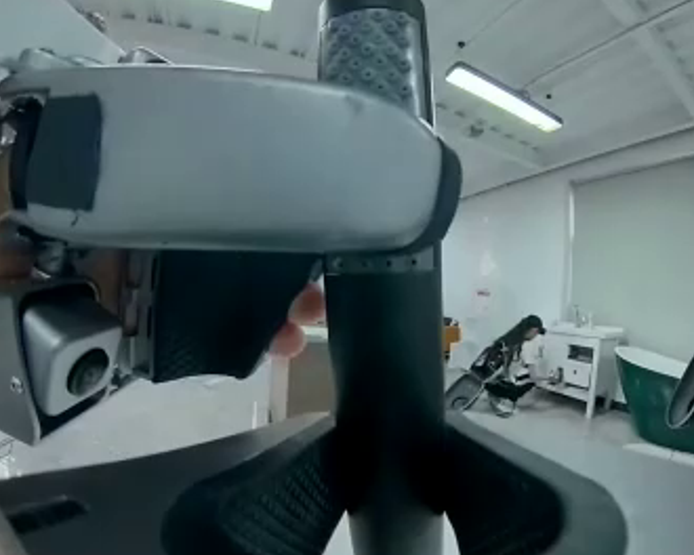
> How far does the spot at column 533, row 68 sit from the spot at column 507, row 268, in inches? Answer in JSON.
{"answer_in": 111.2}
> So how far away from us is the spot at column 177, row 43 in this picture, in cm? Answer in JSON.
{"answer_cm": 226.5}
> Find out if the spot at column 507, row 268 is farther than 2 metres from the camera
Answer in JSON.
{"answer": true}
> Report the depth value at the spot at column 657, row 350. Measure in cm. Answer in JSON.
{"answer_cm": 234.9}
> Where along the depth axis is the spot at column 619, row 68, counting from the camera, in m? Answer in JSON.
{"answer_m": 1.785}
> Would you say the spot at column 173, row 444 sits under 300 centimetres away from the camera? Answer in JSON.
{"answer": true}
